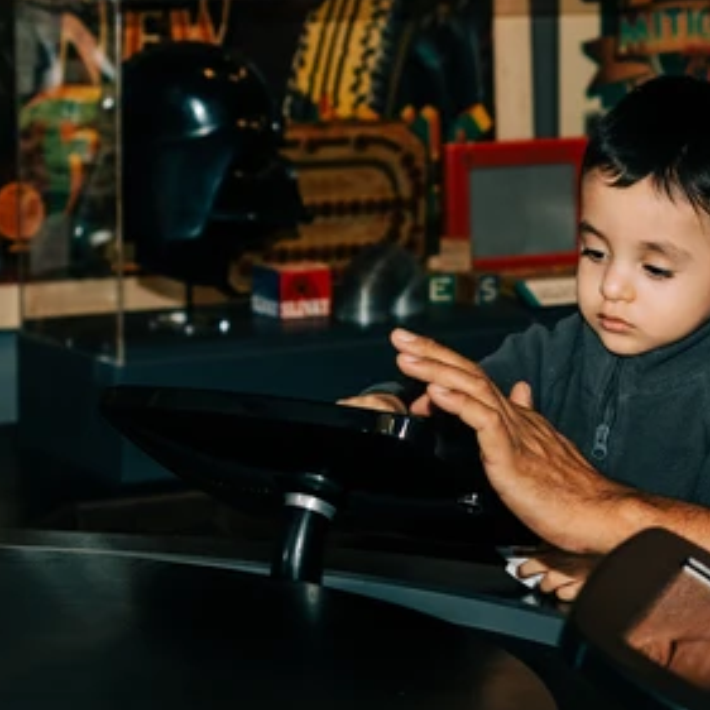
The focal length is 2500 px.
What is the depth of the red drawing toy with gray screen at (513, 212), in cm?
360.4
